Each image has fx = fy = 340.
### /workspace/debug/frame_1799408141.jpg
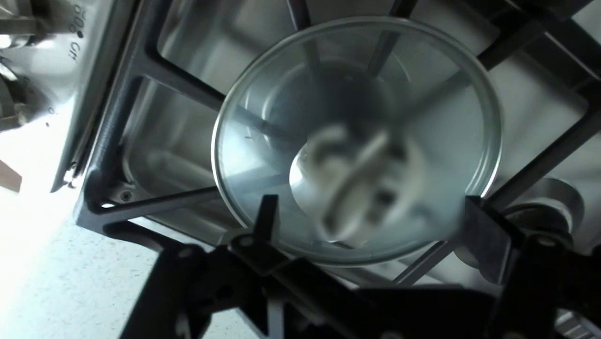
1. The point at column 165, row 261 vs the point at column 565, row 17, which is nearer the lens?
point at column 165, row 261
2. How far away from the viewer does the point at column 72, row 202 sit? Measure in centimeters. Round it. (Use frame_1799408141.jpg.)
27
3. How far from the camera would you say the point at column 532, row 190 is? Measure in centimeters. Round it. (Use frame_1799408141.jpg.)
32
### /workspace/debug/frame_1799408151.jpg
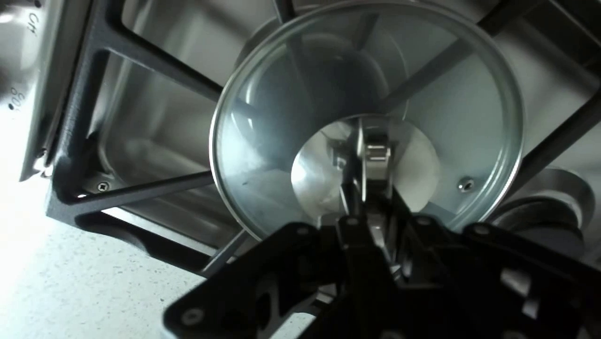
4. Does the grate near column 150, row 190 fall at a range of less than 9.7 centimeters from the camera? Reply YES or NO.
NO
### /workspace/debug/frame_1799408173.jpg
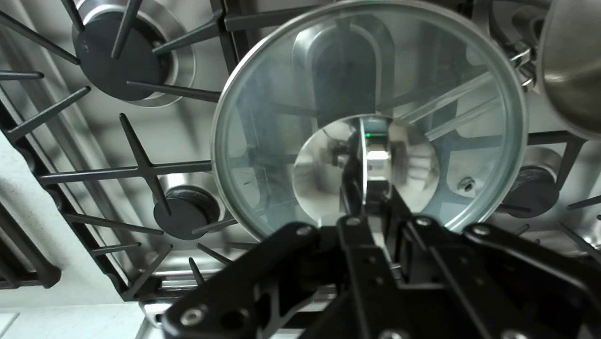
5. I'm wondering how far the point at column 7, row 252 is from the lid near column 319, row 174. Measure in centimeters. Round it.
60
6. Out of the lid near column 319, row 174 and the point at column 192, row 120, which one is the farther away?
point at column 192, row 120
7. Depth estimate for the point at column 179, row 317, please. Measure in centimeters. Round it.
8
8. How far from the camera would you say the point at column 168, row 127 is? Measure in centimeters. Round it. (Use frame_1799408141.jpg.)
28
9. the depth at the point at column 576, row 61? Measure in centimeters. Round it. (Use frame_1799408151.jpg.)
20
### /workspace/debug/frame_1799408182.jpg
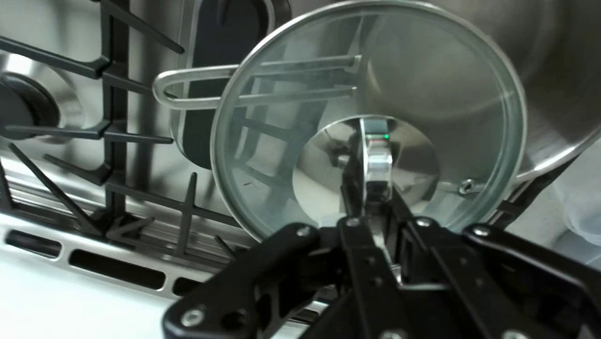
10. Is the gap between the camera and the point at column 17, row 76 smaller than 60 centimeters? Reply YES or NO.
YES
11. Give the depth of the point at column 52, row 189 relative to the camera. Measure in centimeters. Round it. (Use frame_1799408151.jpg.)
23
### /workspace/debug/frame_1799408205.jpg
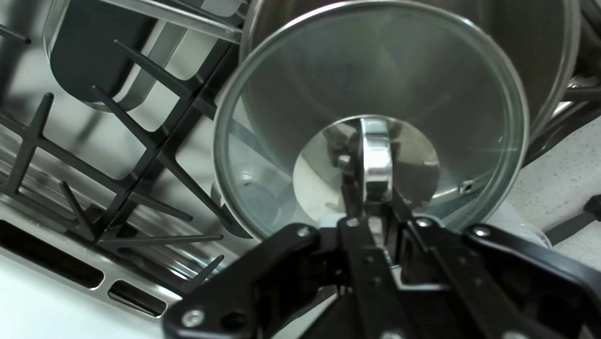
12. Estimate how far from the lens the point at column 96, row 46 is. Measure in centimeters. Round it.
34
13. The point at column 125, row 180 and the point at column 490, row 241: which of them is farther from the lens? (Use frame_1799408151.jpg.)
point at column 125, row 180
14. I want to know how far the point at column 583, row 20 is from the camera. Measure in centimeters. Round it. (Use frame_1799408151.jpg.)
19
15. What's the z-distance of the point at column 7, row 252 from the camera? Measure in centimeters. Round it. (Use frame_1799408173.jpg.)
54
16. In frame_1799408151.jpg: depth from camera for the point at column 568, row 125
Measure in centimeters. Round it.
20
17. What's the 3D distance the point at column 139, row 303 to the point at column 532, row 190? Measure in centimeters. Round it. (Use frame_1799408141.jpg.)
35
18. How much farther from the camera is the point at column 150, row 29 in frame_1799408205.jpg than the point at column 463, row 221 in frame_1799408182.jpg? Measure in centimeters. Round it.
14
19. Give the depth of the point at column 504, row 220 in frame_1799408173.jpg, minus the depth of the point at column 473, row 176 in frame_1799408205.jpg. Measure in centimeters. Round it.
30
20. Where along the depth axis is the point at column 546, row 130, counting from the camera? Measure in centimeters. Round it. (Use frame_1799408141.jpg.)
28
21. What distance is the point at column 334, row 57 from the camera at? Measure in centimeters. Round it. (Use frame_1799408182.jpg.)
17
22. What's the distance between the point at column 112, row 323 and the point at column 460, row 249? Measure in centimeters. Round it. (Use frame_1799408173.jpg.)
63
